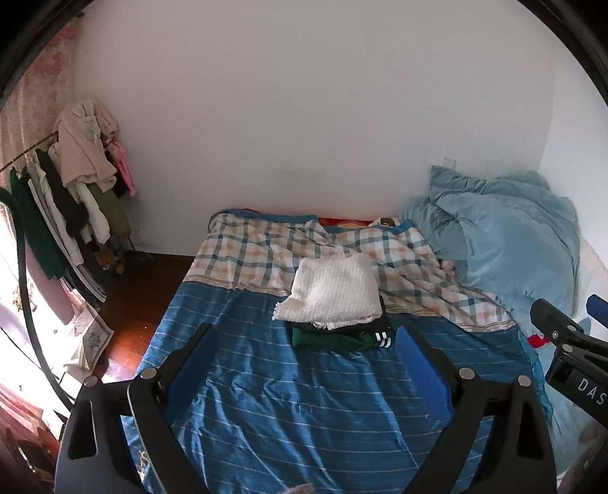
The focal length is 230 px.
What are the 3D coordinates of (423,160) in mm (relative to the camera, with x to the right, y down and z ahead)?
(666, -519, 1120)

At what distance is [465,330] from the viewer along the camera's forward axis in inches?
31.10

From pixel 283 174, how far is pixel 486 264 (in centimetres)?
112.5

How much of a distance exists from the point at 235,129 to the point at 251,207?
1.592ft

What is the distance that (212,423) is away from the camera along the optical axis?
492 mm

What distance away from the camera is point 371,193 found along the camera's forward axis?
1.272 metres

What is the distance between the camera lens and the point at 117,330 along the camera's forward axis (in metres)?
1.191

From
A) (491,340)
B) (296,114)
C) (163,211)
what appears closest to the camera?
(491,340)

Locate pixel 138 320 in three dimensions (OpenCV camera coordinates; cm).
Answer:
(-117.6, 47.3, 128.8)

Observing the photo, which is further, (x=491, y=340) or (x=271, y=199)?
(x=271, y=199)

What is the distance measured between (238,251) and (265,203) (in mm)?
436

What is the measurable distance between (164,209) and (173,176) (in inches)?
11.14

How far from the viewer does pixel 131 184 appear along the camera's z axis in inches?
49.27

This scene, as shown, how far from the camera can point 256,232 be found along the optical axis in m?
1.152

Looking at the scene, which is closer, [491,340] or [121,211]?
[491,340]

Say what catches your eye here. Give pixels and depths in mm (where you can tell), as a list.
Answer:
- clothes rack [76,190]
- plaid blanket [266,247]: 1075 mm
- folded white knit garment [334,293]: 744 mm
- blue striped bedspread [266,399]: 580 mm

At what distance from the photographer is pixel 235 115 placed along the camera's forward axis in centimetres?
104.0

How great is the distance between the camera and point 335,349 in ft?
2.326
